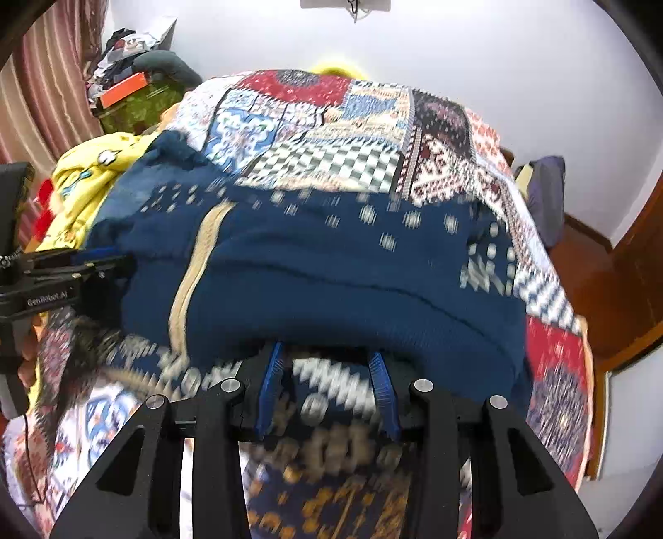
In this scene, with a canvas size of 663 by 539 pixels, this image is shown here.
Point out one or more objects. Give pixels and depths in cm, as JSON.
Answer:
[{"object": "bed", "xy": [315, 125], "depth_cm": 41.4}]

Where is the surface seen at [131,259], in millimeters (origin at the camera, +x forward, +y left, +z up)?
(167, 157, 11)

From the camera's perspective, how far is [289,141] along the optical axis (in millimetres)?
372

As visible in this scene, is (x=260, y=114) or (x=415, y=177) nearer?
(x=415, y=177)

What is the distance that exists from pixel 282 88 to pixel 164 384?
1.874 ft

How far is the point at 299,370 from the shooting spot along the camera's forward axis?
0.113 metres

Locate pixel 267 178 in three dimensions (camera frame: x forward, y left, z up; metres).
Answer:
(0.319, 0.074, 0.126)

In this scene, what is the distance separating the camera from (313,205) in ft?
0.567

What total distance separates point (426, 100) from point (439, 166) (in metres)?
0.211

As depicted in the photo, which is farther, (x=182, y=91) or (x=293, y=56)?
(x=182, y=91)

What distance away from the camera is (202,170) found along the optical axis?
37.8 cm

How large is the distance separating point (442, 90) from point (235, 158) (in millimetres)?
1055

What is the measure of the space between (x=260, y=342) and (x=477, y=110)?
1338mm

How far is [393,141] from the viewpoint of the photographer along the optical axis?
332 mm

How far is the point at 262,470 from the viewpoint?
0.119 meters

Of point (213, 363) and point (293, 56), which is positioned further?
point (293, 56)

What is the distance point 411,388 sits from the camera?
7.3cm

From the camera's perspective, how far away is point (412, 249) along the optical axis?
0.146 metres
